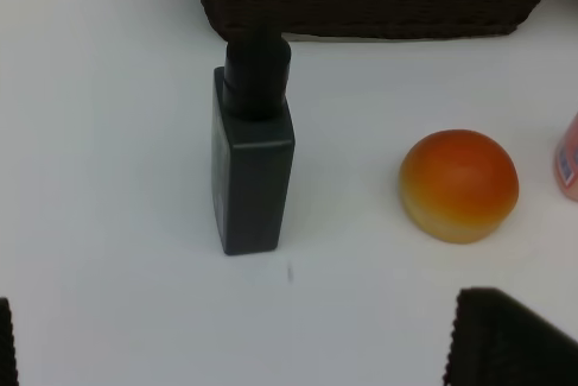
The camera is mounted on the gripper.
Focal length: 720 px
After a horizontal flip of the picture, would the pump bottle located at (x=253, y=159) sit further to the right or left than the peach-like fruit located at (x=461, y=187)?
right
Say the peach-like fruit located at (x=461, y=187) is blown leftward. Does it drift toward the edge or the middle of the image?
the middle
